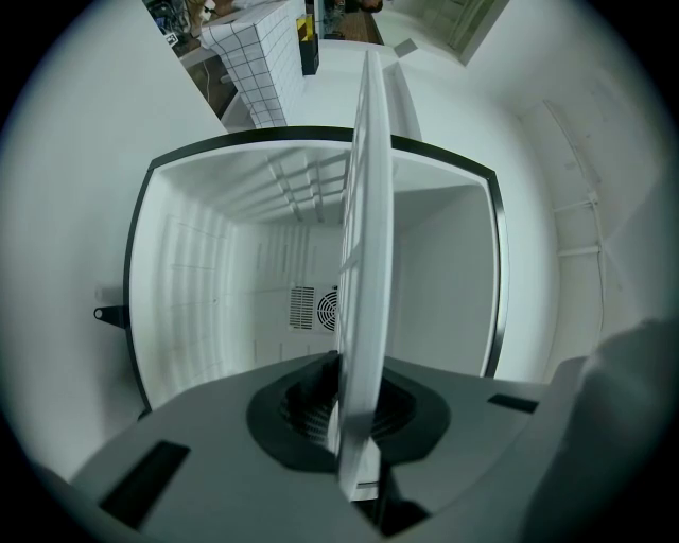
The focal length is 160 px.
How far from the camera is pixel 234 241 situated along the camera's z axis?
12.40 inches

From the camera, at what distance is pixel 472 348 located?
0.140 meters

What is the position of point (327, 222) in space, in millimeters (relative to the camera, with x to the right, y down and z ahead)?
(-24, -99, 299)

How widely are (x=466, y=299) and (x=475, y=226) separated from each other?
8.5cm

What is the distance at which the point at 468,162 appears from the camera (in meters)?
0.127

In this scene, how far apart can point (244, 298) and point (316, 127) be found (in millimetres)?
329

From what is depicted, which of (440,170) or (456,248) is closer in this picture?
(440,170)

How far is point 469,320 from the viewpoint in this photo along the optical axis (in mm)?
151

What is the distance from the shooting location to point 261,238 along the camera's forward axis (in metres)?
0.319

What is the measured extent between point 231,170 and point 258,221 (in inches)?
6.45

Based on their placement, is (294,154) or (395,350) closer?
(294,154)

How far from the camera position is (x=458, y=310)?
170mm

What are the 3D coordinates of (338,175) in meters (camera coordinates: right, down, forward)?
(-0.001, -0.109, 0.162)

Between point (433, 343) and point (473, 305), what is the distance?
0.091m

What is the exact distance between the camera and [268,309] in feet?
1.036

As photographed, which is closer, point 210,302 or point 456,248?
point 456,248

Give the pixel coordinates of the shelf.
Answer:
[364,264]

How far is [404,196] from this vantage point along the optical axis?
0.189m
